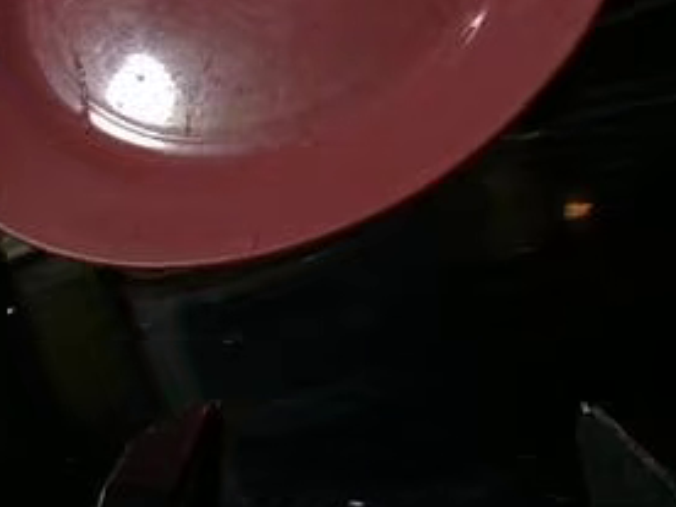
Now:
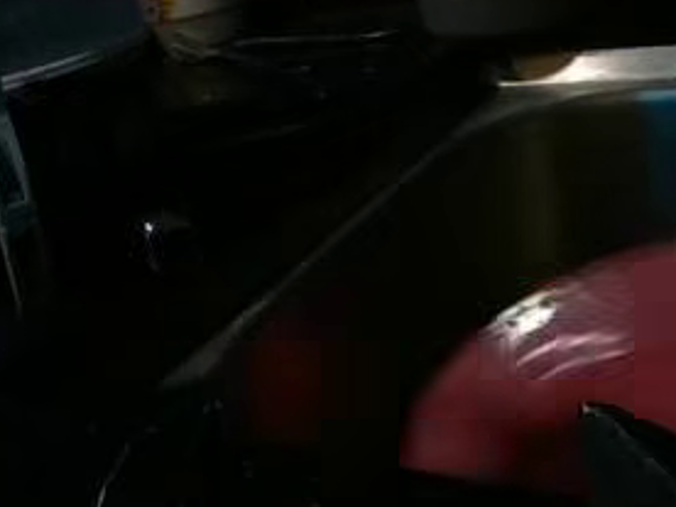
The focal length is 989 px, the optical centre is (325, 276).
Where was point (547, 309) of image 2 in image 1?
out of view
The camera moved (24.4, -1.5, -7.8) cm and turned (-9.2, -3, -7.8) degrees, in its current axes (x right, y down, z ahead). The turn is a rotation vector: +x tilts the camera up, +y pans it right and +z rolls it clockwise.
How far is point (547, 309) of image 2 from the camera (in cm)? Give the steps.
Same point in image 1: out of view, so can't triangulate
Estimated depth ≈ 37.9 cm
